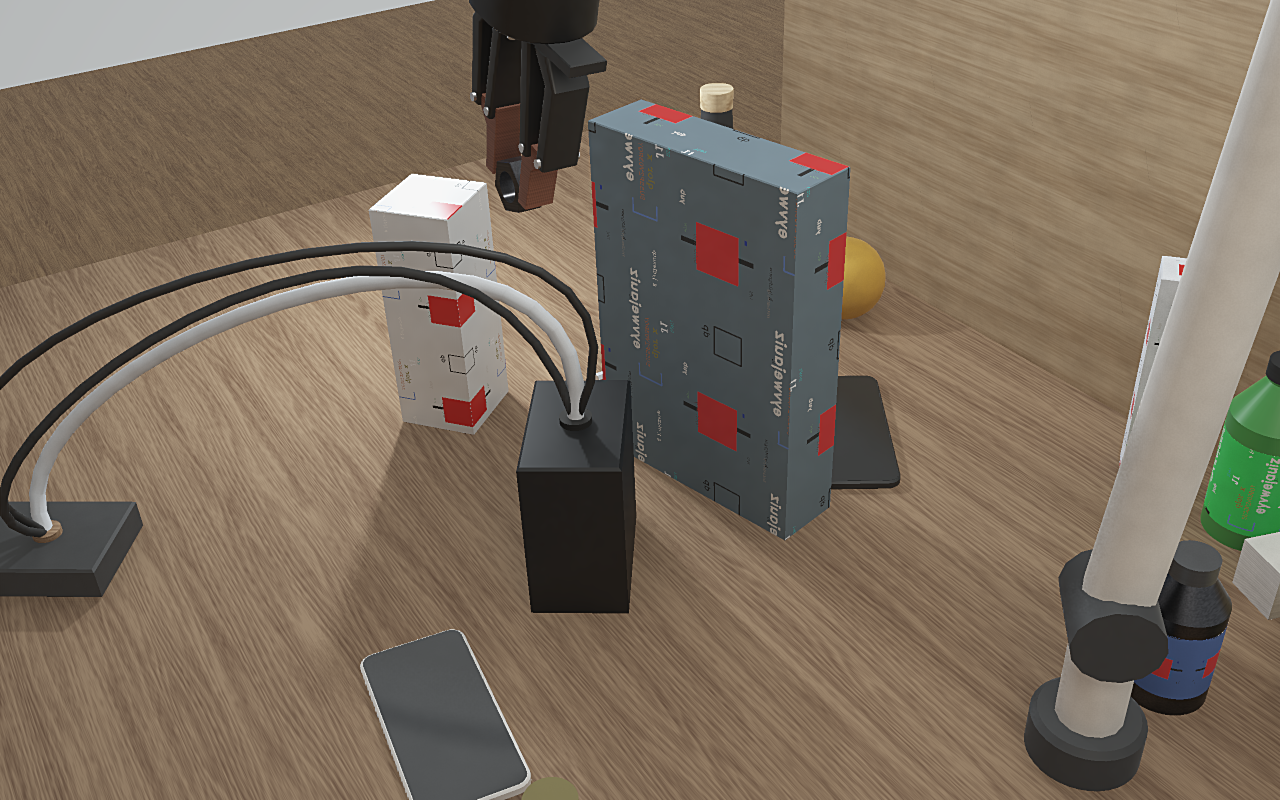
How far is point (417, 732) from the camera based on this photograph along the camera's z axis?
0.844 meters

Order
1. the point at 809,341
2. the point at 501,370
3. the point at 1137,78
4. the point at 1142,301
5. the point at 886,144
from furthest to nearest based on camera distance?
the point at 886,144
the point at 1142,301
the point at 1137,78
the point at 501,370
the point at 809,341

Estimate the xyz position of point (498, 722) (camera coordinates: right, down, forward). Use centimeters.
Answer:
(-9.2, 21.0, 84.9)

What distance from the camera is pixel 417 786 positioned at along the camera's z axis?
0.807 metres

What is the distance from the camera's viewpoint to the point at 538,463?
0.877 m

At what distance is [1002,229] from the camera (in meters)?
1.592

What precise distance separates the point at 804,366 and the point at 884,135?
88.2 cm

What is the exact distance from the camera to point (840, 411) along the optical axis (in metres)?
1.135

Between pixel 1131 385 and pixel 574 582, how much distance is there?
2.787ft

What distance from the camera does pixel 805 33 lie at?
179.3 centimetres

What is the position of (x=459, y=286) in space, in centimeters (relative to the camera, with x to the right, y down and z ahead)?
(-11.6, -7.3, 83.7)

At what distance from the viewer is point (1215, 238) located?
610mm

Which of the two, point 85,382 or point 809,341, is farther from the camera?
point 809,341

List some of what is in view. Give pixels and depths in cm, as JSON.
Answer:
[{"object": "bottle", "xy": [1188, 632], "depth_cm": 80.6}, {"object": "box", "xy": [441, 323], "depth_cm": 108.2}]

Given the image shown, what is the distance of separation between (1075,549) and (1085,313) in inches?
23.93

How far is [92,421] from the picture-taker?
1.176 meters

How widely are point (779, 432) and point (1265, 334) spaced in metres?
0.654

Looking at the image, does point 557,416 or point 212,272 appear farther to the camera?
point 557,416
